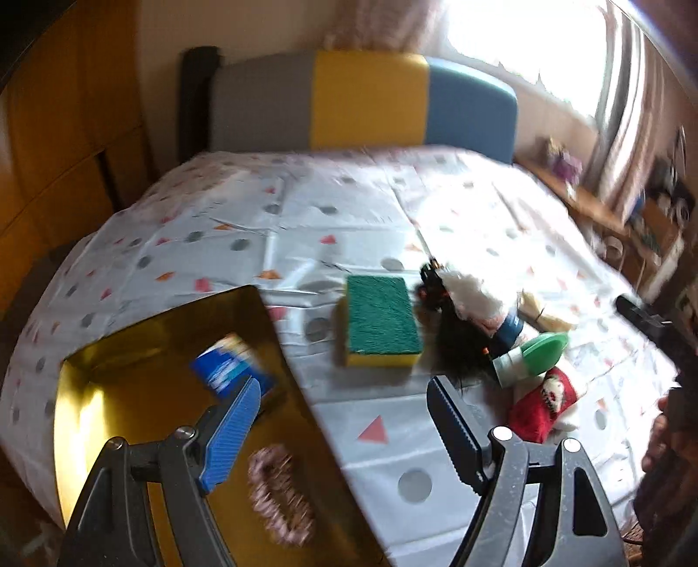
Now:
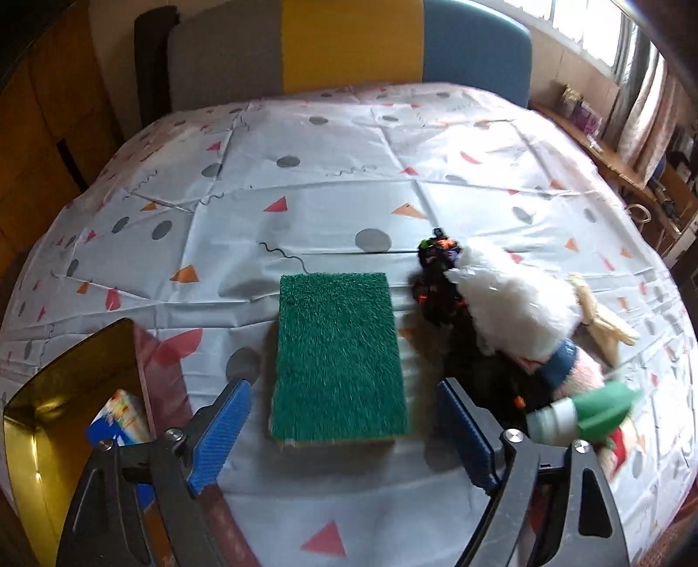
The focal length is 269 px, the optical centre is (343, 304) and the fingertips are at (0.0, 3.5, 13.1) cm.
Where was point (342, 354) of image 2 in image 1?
[384, 313]
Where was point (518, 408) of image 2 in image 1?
[485, 355]
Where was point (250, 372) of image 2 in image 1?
[323, 331]
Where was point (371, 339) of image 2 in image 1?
[399, 307]
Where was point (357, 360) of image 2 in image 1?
[392, 317]
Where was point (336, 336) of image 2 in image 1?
[380, 304]
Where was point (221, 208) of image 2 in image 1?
[288, 236]
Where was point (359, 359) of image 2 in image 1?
[393, 316]
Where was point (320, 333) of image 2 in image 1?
[371, 302]
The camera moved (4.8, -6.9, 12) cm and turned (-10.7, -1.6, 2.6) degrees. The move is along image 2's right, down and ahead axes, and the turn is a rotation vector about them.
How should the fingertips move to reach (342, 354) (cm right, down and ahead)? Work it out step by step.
Same point in image 1: (384, 313)
Lens distortion: small
With the camera's turn undone = (384, 313) rotated by (10.7, 1.6, -2.6) degrees = (391, 260)
Disparity in y = 260 - 354 = -94 px
Pixels from centre = 260 - 304 = -44 px
Depth = (focal length * move down - pixels from centre * move ahead) / disparity = (269 * (-6.9) - (-44) * 12) / (-94) = (-1856.1 - (-528)) / (-94) = -1328.1 / (-94) = 14.1 cm
Right of the camera = (x - centre x) * depth / focal length = (342 - 343) * 14.1 / 269 = -0.1 cm
Down from the camera = (y - centre y) * depth / focal length = (354 - 304) * 14.1 / 269 = 2.6 cm
Offset = (right, down, depth) - fingertips = (-0.1, 2.6, 14.1) - (0.0, 3.5, 13.1) = (-0.1, -0.9, 1.0) cm
Would closing now pinch that exact spot? maybe
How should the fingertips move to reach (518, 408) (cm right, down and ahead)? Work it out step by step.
Same point in image 1: (485, 355)
Lens distortion: too large to triangulate
Estimated depth ≈ 13.9 cm
Right of the camera ≈ 11.5 cm
Down from the camera ≈ 6.8 cm
Offset = (right, down, depth) - fingertips = (11.5, 6.8, 13.9) - (0.0, 3.5, 13.1) = (11.5, 3.3, 0.8) cm
Would closing now pinch that exact spot? no
